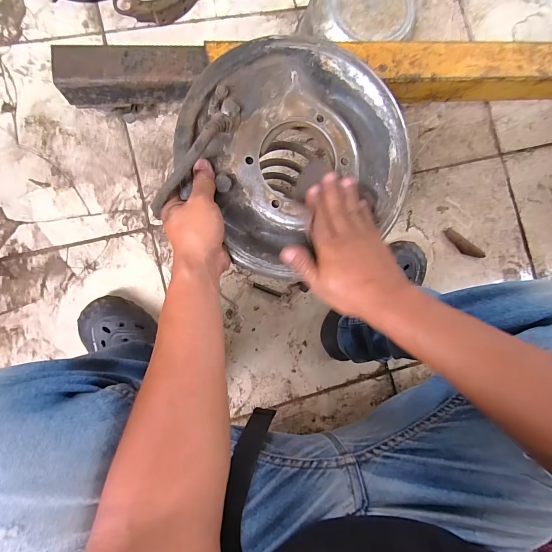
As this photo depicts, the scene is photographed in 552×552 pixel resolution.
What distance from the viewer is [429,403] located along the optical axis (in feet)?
1.202

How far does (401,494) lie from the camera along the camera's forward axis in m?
0.322

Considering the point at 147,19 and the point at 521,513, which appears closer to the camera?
the point at 521,513

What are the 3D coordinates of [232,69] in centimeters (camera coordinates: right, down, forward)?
(-4.7, -22.8, 37.0)

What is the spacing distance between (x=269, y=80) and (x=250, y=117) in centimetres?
5.0

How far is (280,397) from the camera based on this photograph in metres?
0.676

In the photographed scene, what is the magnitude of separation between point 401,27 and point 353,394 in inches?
27.75

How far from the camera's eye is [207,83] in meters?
0.361

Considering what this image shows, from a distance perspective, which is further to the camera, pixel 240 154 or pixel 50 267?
pixel 50 267

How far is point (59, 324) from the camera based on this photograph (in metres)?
0.629

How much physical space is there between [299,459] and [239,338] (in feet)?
1.135

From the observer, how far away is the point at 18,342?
618 mm

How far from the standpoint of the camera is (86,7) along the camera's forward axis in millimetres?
652

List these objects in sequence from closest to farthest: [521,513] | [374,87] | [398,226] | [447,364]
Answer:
1. [447,364]
2. [521,513]
3. [374,87]
4. [398,226]

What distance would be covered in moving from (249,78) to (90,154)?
42.9cm

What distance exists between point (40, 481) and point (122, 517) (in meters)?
0.056

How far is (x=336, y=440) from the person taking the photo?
1.285ft

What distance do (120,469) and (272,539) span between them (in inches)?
6.38

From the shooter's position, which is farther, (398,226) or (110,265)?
(398,226)

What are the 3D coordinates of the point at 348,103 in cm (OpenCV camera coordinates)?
(8.9, -21.1, 41.1)

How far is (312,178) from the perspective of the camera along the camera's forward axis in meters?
0.396

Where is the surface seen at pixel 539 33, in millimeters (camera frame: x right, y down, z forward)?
(610, -560, 776)

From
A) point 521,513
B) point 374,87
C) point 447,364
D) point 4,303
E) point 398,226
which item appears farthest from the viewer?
point 398,226
